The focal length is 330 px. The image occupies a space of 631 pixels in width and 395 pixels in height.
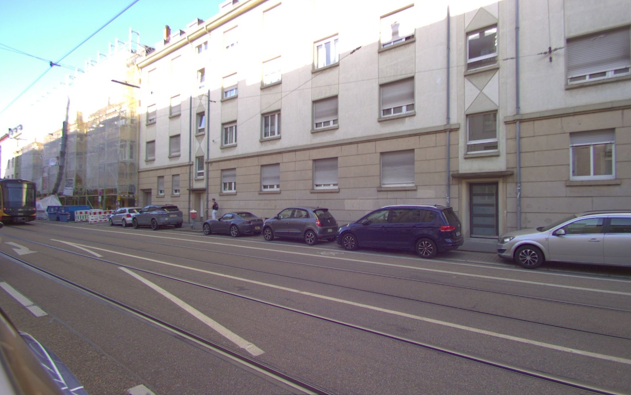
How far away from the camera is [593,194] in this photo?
1100cm

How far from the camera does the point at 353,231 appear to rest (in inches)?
467

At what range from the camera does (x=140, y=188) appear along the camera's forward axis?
101 ft

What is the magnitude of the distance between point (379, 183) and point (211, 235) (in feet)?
30.5

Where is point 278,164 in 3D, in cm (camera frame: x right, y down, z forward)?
(-226, -197, 1988)

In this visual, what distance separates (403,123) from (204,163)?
15.5m

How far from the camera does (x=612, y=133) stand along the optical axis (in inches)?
429

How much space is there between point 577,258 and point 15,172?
278 ft

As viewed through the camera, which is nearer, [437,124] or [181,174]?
[437,124]

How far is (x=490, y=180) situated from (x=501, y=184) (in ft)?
1.37

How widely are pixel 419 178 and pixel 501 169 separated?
317 centimetres

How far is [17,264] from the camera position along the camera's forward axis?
814cm

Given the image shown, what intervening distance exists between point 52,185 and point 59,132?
6.90 meters

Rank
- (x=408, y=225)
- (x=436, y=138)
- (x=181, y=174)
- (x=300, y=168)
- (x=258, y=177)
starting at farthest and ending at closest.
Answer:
(x=181, y=174) → (x=258, y=177) → (x=300, y=168) → (x=436, y=138) → (x=408, y=225)

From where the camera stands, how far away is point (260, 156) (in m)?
20.8

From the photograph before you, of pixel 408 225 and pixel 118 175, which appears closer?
pixel 408 225

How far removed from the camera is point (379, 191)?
51.5 feet

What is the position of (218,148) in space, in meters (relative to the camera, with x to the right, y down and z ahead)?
(-7.03, -3.45, 23.58)

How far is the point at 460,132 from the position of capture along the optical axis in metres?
13.6

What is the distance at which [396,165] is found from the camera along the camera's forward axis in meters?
15.4

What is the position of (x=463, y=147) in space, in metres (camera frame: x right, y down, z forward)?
(6.03, -1.98, 13.49)

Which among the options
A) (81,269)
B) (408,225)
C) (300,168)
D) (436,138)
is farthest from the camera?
(300,168)

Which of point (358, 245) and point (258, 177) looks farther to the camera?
point (258, 177)
